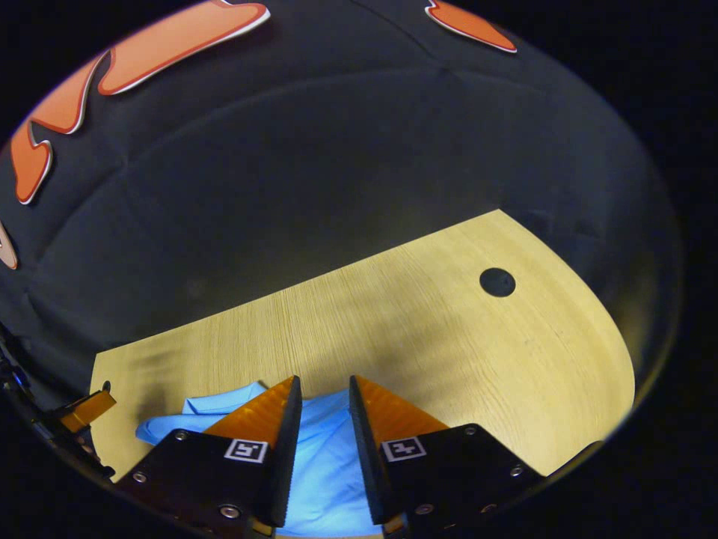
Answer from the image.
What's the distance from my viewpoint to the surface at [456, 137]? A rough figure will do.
Approximately 0.23 m

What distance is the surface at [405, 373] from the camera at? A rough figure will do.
Approximately 0.23 m

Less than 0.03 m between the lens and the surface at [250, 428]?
Nope

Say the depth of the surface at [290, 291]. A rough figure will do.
Approximately 0.34 m

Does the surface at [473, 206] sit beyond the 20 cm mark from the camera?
Yep

